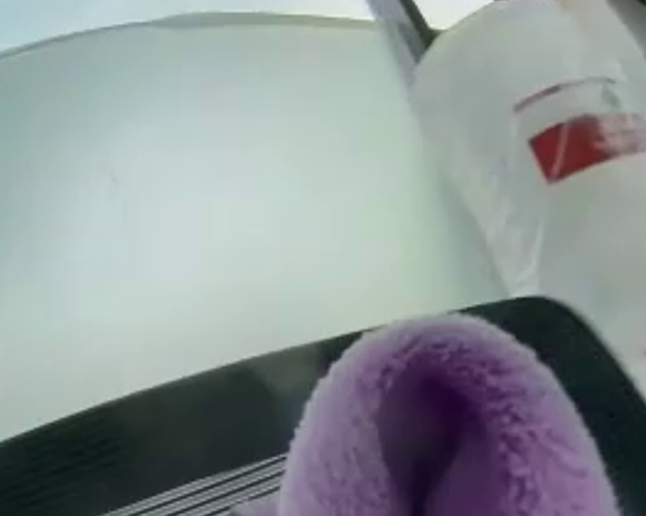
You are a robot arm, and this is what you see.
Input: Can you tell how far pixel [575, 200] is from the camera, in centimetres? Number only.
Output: 34.1
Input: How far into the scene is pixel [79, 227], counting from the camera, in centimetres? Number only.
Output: 75.3
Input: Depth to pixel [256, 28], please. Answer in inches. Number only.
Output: 43.0
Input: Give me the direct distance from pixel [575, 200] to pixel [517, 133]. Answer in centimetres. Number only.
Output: 10.3
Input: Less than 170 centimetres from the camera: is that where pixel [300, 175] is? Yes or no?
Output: Yes.
